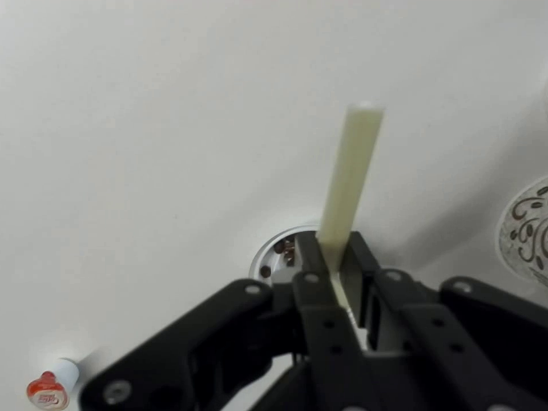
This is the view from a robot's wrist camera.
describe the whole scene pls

A black gripper holds a pale, flat stick over a plain white surface. Partly hidden behind the gripper is a round white cup-like object with brown marks, and another white one with a brown swirly pattern is cut off at the right edge. A small white item with a red-orange end sits at the lower left.

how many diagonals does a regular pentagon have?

Five

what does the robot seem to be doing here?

Maybe stirring or moving a pale stick at a cup

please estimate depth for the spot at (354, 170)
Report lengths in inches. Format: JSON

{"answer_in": 5.8}

